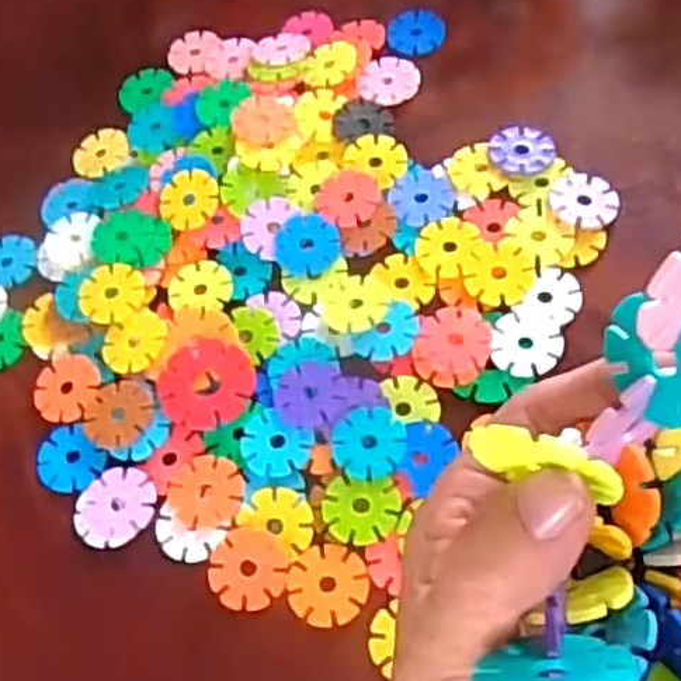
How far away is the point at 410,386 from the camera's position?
382mm

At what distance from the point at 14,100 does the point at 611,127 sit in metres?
0.333

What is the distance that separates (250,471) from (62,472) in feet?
0.281

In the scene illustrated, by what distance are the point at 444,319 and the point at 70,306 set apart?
177 millimetres

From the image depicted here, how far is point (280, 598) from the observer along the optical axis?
13.67 inches

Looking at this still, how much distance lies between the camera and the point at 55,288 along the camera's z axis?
42.9 cm

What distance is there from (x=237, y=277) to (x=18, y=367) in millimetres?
113

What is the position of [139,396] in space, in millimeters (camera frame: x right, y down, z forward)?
(-89, 25, 394)

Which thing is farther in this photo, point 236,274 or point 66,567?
point 236,274

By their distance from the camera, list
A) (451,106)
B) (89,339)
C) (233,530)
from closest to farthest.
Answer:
(233,530) < (89,339) < (451,106)

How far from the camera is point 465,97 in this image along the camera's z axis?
460 millimetres

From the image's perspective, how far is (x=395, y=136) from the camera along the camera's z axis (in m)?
0.449

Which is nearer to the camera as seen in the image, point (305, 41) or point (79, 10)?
point (305, 41)

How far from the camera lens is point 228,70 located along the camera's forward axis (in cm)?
48.9

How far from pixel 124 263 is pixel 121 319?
30mm

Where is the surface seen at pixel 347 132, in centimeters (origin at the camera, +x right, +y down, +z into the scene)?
(0.4, -10.6, 45.4)

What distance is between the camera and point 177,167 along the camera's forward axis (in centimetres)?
45.0

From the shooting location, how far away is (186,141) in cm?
46.3

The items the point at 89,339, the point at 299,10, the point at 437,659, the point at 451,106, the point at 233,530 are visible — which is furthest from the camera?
the point at 299,10

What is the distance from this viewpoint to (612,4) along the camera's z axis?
0.485m

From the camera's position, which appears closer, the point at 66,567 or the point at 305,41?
the point at 66,567

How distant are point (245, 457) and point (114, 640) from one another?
90mm

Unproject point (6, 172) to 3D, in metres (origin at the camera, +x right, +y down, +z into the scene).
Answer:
(-0.183, -0.092, 0.485)
